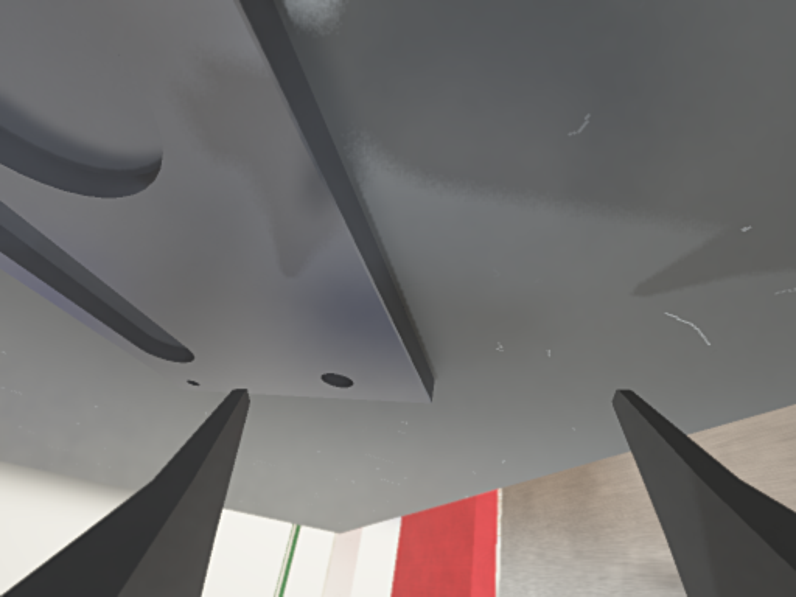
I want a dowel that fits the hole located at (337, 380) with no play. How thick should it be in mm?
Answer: 12
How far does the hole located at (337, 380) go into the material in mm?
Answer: 4
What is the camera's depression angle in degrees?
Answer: 34
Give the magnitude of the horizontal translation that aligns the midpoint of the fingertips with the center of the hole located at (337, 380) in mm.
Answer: 66
